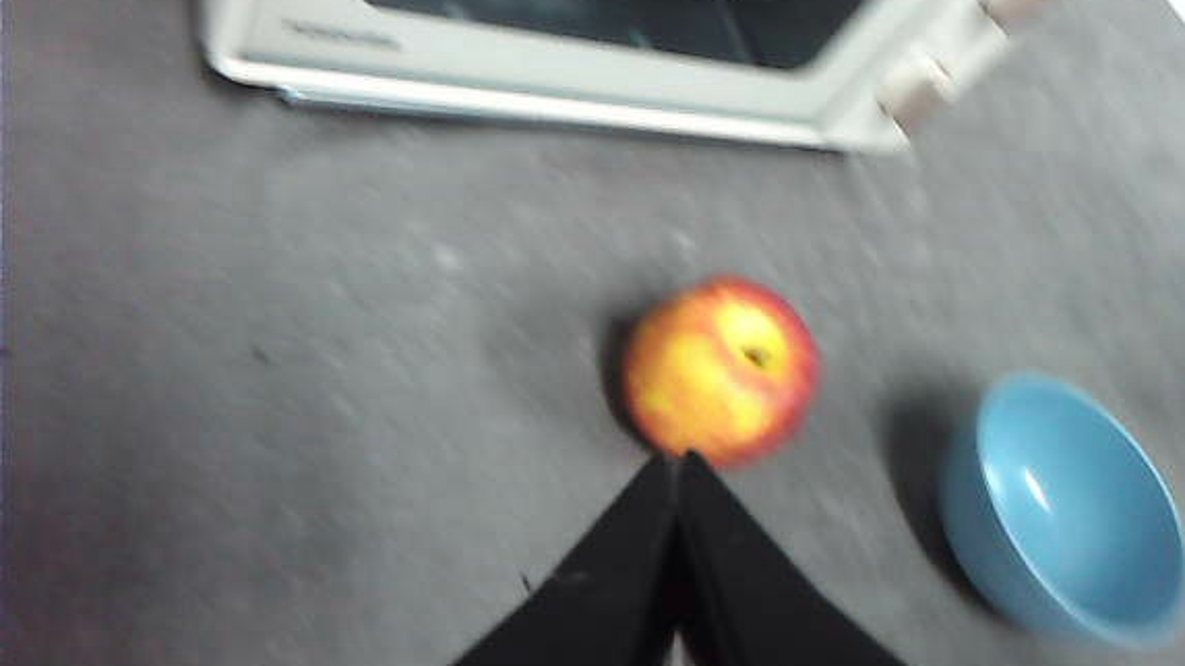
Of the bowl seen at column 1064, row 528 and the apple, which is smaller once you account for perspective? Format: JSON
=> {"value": "apple"}
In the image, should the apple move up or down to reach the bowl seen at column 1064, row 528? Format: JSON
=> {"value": "down"}
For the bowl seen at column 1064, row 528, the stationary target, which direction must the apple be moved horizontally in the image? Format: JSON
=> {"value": "right"}
